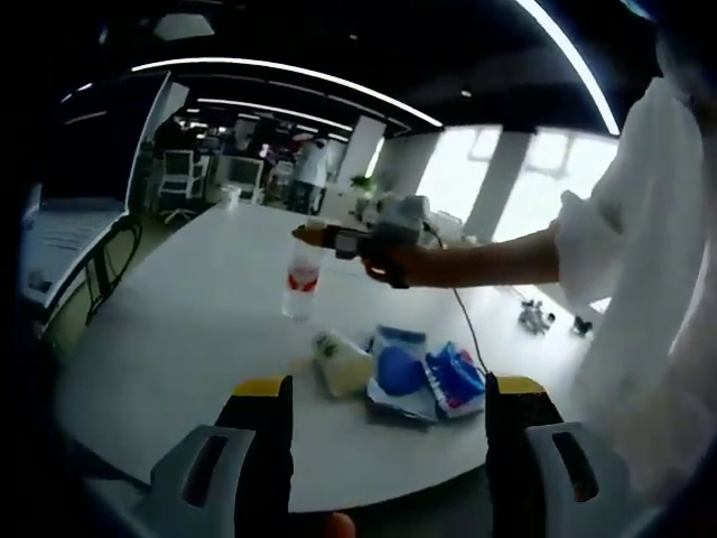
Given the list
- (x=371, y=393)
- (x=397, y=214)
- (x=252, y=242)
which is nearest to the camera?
(x=371, y=393)

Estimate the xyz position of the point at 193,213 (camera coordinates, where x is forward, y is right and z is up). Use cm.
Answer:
(199.5, -214.9, 72.0)

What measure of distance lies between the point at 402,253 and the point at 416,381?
208mm

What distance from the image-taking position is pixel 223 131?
254.5cm

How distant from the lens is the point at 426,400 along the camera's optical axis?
0.331m

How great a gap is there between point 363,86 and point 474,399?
464.4 centimetres

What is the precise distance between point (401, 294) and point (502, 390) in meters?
0.599

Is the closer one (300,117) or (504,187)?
(504,187)

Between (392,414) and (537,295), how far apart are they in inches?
65.75

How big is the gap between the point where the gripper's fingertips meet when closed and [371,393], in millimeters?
208

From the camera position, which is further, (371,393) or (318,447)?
(371,393)

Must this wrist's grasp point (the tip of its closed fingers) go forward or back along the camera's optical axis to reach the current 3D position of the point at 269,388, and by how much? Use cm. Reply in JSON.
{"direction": "back", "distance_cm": 3.6}

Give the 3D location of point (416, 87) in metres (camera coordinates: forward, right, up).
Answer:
(3.216, 0.601, 3.356)

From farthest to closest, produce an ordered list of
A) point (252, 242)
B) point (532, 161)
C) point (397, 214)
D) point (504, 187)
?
point (504, 187) → point (532, 161) → point (252, 242) → point (397, 214)

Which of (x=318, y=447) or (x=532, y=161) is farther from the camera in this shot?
(x=532, y=161)

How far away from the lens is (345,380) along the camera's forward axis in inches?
11.37

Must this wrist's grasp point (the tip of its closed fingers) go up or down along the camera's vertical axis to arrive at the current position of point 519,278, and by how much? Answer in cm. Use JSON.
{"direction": "up", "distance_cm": 4.8}

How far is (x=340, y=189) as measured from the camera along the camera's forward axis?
124.17 inches

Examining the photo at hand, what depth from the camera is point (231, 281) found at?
16.86 inches

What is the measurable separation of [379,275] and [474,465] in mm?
335

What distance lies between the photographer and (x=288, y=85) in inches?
140.71

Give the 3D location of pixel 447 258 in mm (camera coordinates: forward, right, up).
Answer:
(332, 93, 27)

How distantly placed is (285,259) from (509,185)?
3099 mm

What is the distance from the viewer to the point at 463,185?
349.3cm

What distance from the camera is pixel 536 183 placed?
7.690ft

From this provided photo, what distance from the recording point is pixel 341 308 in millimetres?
506

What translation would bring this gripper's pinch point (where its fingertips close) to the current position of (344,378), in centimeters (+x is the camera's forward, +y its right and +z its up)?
(16.2, -4.7, -8.1)
